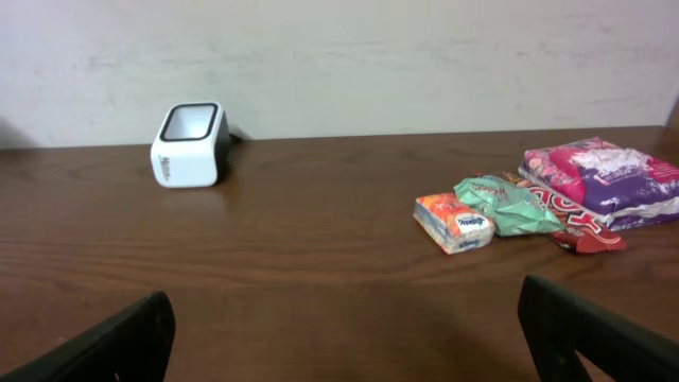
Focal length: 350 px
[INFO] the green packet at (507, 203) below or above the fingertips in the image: above
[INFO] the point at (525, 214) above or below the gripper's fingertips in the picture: above
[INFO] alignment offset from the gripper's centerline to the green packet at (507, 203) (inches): right 6.8, down 3.4
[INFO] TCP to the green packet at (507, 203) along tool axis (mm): 242
